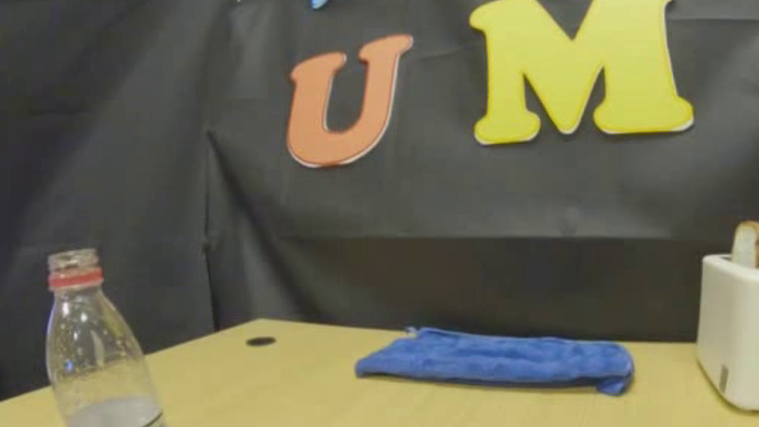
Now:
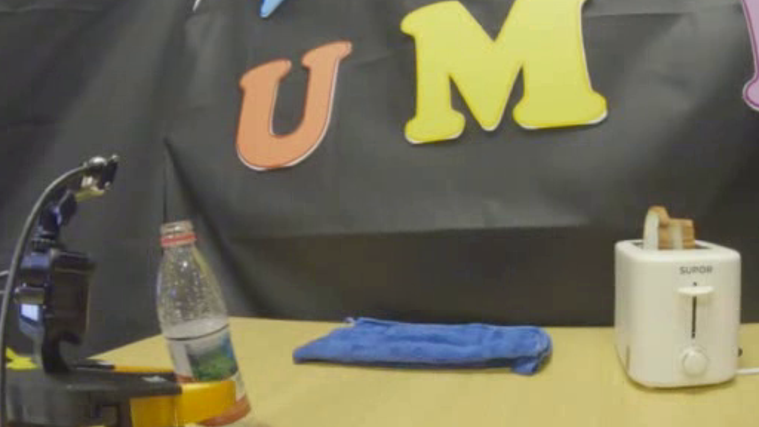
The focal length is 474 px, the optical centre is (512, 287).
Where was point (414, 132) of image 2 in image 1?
[484, 133]
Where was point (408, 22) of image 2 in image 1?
[477, 17]
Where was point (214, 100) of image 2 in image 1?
[262, 92]
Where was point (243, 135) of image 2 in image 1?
[295, 130]
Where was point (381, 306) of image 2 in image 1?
[445, 314]
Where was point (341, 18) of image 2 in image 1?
[401, 11]
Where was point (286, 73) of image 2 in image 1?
[342, 66]
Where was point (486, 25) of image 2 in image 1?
[563, 23]
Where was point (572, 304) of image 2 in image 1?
[653, 319]
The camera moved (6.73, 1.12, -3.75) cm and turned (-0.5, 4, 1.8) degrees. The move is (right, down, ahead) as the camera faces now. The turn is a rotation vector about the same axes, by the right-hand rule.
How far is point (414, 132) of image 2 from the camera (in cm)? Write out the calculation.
Match in image 1: (484, 133)
Lens distortion: too large to triangulate
Depth by eye ≈ 78.9 cm
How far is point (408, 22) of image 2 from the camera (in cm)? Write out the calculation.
Match in image 1: (477, 17)
Lens distortion: too large to triangulate
Depth by eye ≈ 77.1 cm
